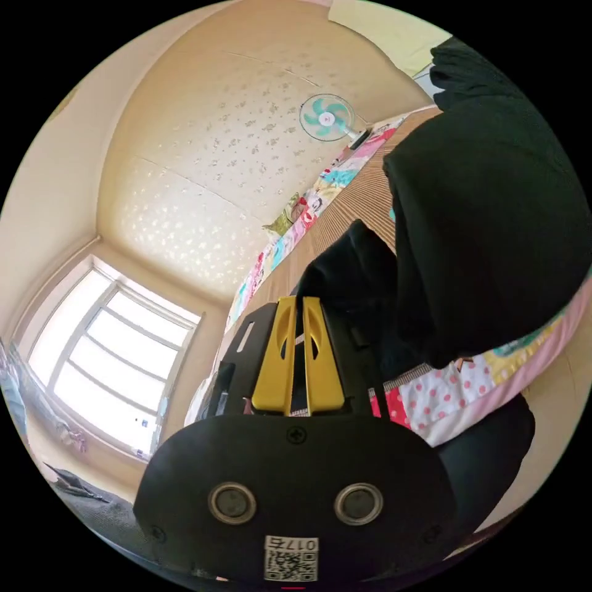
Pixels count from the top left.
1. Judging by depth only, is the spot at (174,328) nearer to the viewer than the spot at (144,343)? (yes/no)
no
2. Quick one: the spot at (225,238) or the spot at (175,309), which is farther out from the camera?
the spot at (175,309)
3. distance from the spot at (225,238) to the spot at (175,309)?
~1.25 m
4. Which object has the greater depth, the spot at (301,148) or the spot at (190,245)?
the spot at (190,245)
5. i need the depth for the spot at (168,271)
~2.00 m
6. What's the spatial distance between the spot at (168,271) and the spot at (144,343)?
~1.03 m
